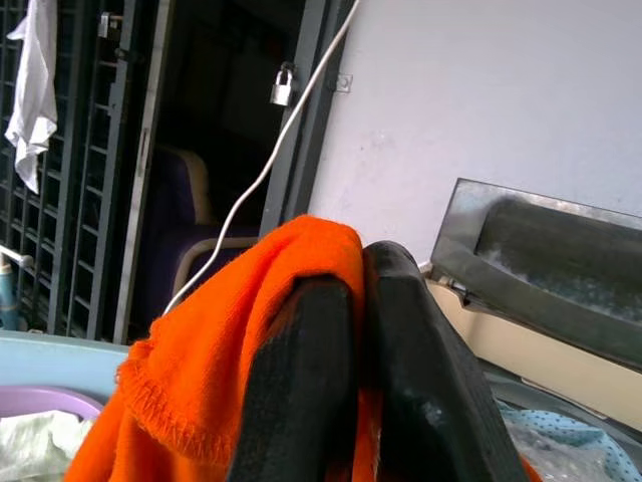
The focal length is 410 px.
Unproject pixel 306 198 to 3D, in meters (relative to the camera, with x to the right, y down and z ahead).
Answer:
(-0.035, -0.083, 0.915)

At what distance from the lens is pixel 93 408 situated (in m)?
0.56

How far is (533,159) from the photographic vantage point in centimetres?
66.7

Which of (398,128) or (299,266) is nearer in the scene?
(299,266)

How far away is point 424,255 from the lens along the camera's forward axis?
2.565 feet

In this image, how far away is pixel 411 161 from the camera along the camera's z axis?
2.597 feet

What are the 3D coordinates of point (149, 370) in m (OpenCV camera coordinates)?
(-0.033, 0.026, 0.078)

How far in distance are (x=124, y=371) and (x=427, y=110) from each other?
2.547ft

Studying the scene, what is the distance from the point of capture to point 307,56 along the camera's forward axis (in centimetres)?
85.3

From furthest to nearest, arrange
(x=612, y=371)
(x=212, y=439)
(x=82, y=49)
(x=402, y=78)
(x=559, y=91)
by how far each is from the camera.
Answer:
(x=82, y=49) > (x=402, y=78) > (x=559, y=91) > (x=612, y=371) > (x=212, y=439)

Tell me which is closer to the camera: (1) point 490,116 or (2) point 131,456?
(2) point 131,456

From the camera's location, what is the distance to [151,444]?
78mm

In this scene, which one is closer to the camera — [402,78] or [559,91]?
[559,91]

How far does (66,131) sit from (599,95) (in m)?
1.44

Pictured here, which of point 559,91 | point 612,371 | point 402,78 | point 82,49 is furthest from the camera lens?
point 82,49

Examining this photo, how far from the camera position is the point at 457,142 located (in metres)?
0.74

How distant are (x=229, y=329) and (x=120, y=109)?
1.44 meters

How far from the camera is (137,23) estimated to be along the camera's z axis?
4.182ft

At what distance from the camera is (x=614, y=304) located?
485mm

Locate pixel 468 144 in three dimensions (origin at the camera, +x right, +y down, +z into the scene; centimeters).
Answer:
(26.4, -16.4, 72.9)

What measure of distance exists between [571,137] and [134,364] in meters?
0.72

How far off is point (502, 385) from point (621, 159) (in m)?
0.38
